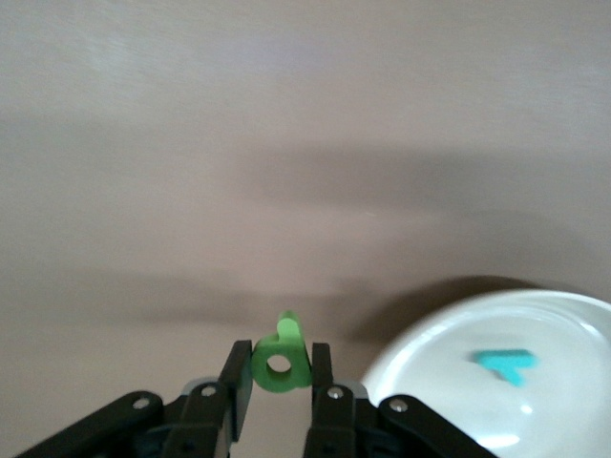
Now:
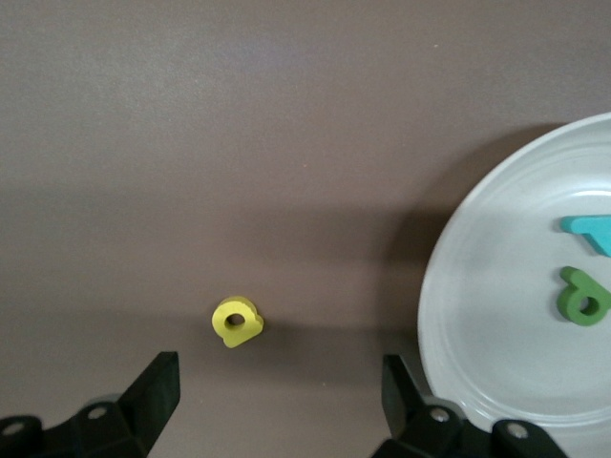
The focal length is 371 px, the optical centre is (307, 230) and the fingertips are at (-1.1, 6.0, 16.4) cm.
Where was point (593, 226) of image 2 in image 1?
[502, 364]
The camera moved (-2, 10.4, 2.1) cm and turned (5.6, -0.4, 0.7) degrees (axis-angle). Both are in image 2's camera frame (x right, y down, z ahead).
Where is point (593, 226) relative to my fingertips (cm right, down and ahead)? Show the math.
In image 1: (502, 364)
Lens distortion: small
Corrected for the turn = (502, 364) rotated by (-5.6, 0.4, -0.7) degrees = (515, 405)
Disparity in y = 405 − 226 = 179 px
Pixels from centre = 405 − 230 = 175 px
Depth = (focal length × move down − pixels from centre × move ahead) / disparity = (371 × 10.4 − 175 × 2.1) / 179 = (3858.4 − 367.5) / 179 = 3490.9 / 179 = 19.5 cm
Right of the camera ≈ 15.2 cm
Down from the camera ≈ -0.2 cm
From the fingertips = (right, down, depth) − fingertips = (15.2, -0.2, 19.5) − (-1.1, 6.0, 16.4) = (16.3, -6.2, 3.1) cm
Between the fingers? no
